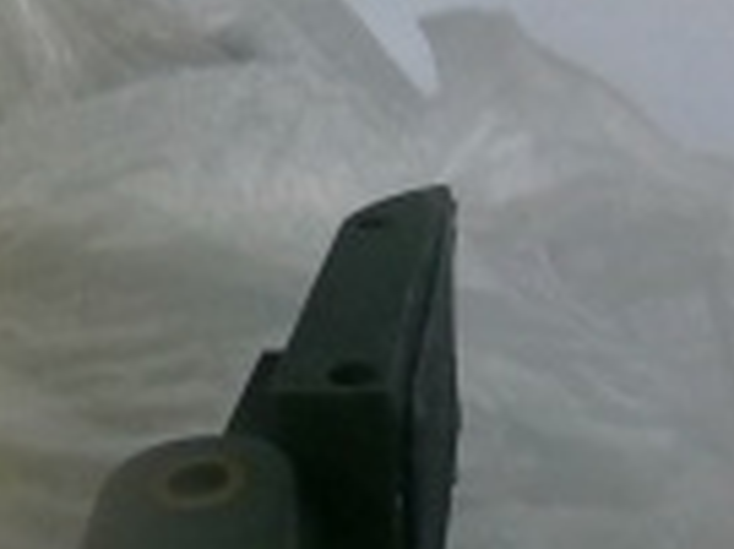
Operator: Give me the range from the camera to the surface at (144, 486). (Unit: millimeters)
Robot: 70
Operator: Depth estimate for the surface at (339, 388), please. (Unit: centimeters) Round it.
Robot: 7
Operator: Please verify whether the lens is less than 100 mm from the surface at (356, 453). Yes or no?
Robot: Yes.
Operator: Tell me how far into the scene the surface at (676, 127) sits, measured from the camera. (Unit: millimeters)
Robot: 324
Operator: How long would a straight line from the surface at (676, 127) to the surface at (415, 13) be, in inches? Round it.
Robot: 4
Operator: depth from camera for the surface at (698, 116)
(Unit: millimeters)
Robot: 327
